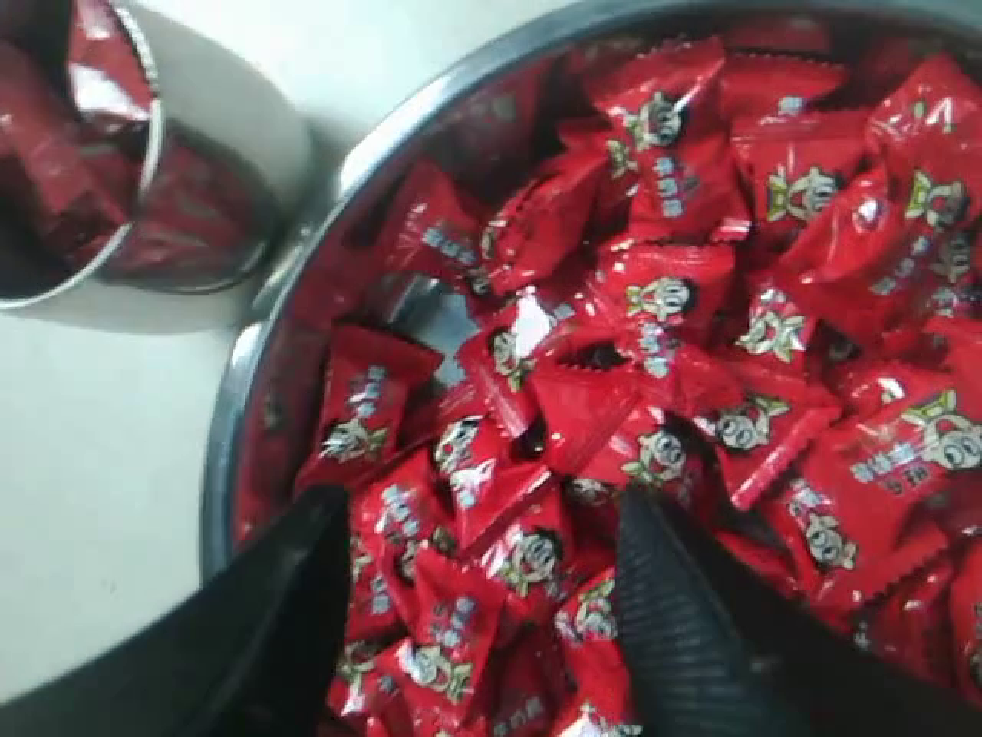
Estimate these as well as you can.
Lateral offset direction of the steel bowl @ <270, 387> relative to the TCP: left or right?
Left
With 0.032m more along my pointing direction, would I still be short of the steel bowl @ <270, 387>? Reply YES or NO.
YES
